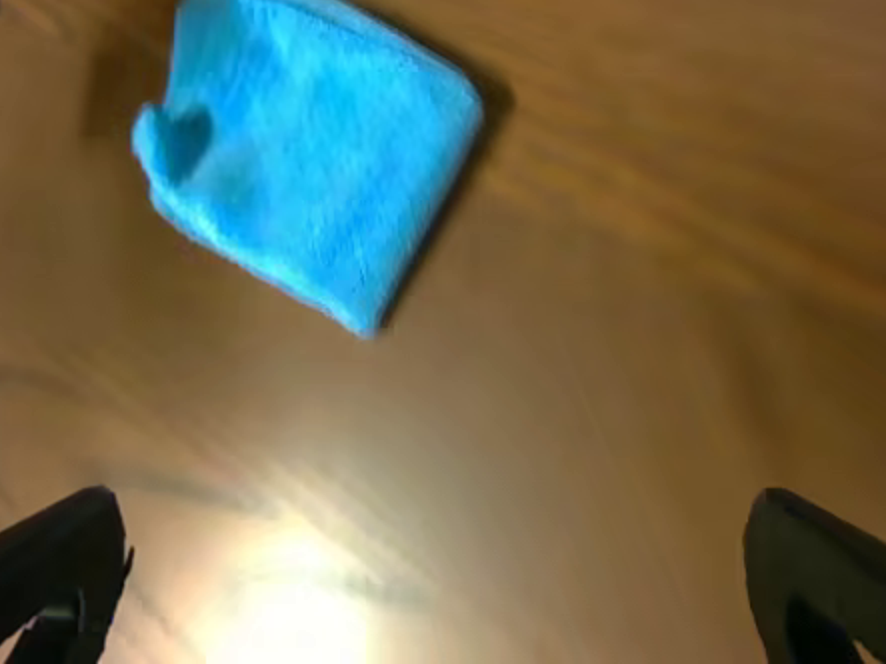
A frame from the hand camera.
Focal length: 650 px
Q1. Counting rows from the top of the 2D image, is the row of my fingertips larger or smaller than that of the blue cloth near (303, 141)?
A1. The row number is larger for the fingertips.

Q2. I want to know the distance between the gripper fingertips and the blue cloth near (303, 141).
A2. Distance is 0.258 meters.

